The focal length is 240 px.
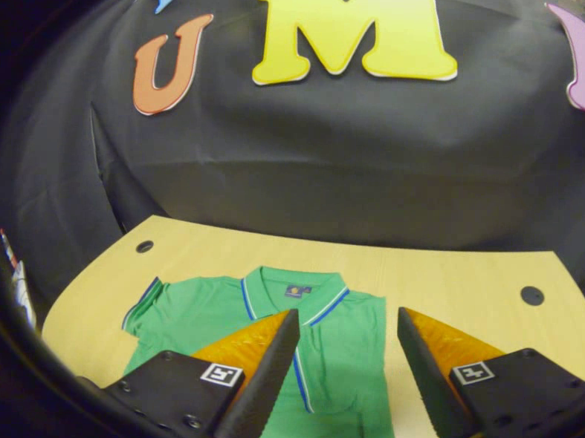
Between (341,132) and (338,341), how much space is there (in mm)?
358

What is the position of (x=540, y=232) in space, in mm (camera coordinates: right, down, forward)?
(504, 42, 291)

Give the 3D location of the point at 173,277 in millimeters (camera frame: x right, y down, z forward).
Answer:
(-249, 132, 430)

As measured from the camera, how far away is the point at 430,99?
0.28m

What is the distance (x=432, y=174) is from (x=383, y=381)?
36.0cm

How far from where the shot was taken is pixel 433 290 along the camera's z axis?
1.056ft

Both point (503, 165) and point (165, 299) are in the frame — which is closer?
point (503, 165)

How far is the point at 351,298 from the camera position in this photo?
344 millimetres

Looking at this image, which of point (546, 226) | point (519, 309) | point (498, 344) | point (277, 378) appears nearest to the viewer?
point (277, 378)

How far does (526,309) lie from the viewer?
0.703 feet

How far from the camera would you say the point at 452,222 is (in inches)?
14.56

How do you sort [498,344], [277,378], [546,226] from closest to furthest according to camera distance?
[277,378]
[498,344]
[546,226]

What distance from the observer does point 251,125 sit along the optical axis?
417mm

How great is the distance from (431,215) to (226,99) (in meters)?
0.47

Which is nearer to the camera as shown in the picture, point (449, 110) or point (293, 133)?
point (449, 110)

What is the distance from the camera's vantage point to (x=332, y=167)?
1.317ft

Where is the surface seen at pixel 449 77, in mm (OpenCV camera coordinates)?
(221, -247, 240)

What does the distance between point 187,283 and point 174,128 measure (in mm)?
389

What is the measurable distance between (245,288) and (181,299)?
0.405ft

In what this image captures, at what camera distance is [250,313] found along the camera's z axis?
33.4cm

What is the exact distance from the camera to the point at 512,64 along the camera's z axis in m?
0.17

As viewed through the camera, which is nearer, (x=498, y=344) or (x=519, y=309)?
(x=498, y=344)

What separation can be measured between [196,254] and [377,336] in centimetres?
40.3
